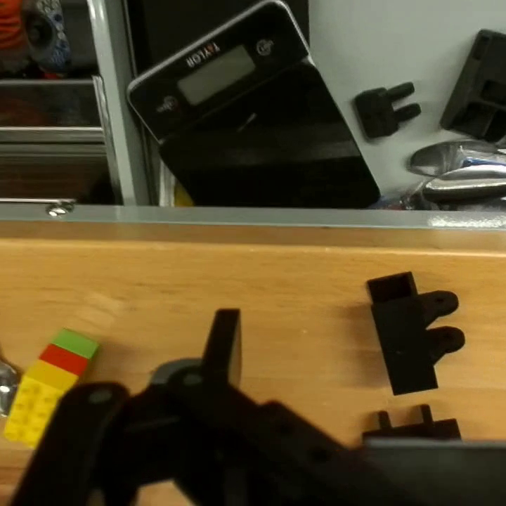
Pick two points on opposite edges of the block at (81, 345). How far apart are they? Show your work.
Actual size ≈ 3.3 cm
Edges: (56, 334), (96, 352)
Size in pixels = √((96 - 56)² + (352 - 334)²) = 44 px
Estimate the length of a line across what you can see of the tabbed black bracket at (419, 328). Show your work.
Actual size ≈ 8.2 cm
Edges: (409, 272), (430, 389)
Size in pixels = √((430 - 409)² + (389 - 272)²) = 119 px
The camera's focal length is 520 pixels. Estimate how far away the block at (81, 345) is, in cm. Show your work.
Distance = focal length · actual size / size in pixels = 520 · 3.3 / 44 = 39.0 cm
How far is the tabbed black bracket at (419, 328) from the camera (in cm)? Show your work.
Distance = focal length · actual size / size in pixels = 520 · 8.2 / 119 = 35.8 cm
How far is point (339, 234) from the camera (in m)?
0.37
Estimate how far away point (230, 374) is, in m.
0.13
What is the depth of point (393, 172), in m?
0.48
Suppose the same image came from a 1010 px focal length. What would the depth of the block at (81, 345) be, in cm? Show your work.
Distance = focal length · actual size / size in pixels = 1010 · 3.3 / 44 = 75.8 cm
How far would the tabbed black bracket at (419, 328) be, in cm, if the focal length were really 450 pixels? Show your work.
Distance = focal length · actual size / size in pixels = 450 · 8.2 / 119 = 31.0 cm
